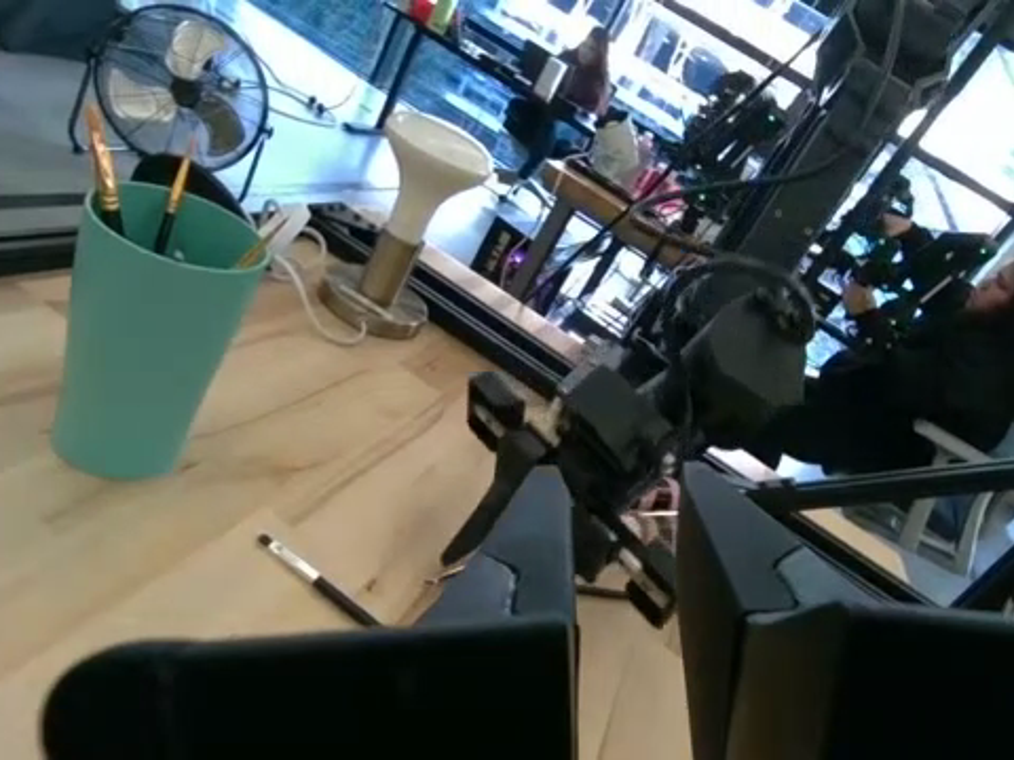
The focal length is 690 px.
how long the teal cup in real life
Around 13.9 centimeters
